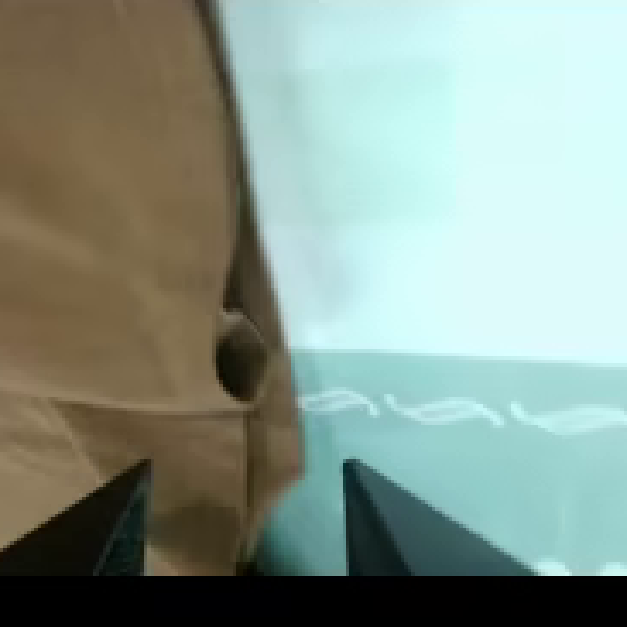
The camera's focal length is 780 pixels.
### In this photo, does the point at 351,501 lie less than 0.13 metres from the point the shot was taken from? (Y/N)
N.

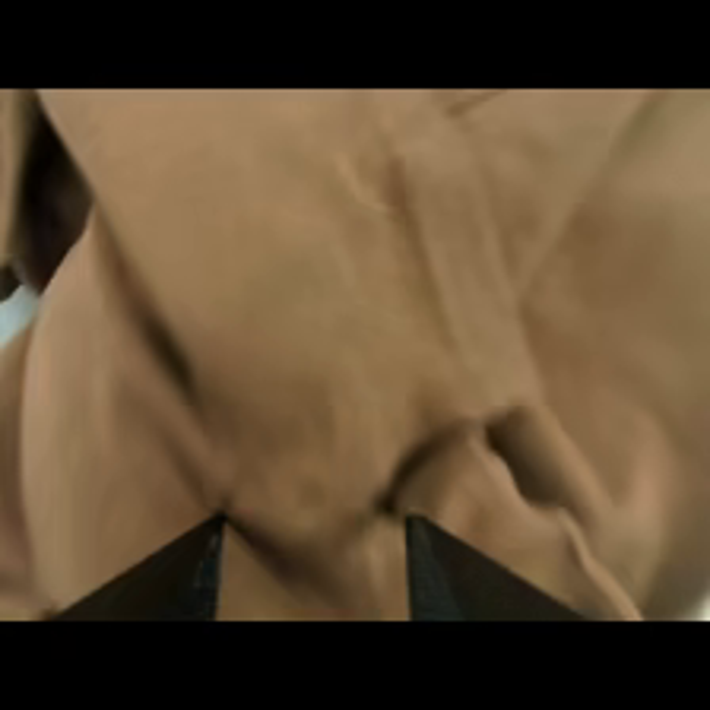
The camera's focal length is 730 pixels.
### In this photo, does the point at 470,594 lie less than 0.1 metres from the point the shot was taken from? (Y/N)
N.

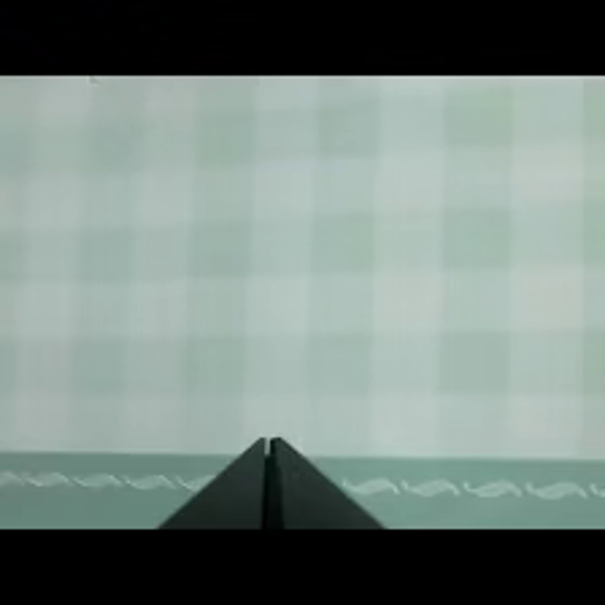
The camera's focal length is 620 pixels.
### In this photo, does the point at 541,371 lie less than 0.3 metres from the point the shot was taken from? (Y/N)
N.

